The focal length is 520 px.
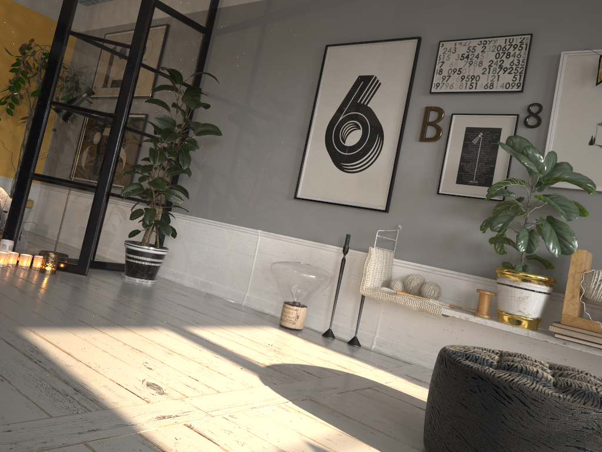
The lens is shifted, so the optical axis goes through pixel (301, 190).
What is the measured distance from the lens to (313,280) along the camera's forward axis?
3317mm

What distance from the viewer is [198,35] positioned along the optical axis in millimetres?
4943

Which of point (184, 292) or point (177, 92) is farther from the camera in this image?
point (177, 92)

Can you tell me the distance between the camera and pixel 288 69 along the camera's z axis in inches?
170

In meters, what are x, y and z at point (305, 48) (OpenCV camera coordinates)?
(0.04, -1.16, 4.25)

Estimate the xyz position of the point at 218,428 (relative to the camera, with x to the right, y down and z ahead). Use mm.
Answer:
(-245, 711, 1554)

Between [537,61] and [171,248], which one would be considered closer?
[537,61]

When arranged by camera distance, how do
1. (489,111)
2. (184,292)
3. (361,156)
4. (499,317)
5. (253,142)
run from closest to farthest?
(499,317), (489,111), (361,156), (184,292), (253,142)

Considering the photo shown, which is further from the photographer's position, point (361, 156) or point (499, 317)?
point (361, 156)

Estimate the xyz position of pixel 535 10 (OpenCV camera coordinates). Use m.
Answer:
(1.43, -1.09, 3.16)

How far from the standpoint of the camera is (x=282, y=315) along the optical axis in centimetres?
345

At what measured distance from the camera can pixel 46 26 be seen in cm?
642

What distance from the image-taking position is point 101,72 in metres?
3.95

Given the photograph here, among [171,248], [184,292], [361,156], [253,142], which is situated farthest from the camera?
[171,248]

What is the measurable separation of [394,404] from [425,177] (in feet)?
5.24

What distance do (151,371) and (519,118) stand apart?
8.01 ft

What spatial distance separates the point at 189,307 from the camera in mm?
3473

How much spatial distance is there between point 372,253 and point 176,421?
72.0 inches

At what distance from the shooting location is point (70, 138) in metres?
3.90

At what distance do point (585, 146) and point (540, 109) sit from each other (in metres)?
0.33

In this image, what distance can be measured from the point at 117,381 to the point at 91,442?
486mm

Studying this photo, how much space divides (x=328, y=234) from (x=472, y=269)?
1075mm

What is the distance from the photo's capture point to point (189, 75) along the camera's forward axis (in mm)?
4908
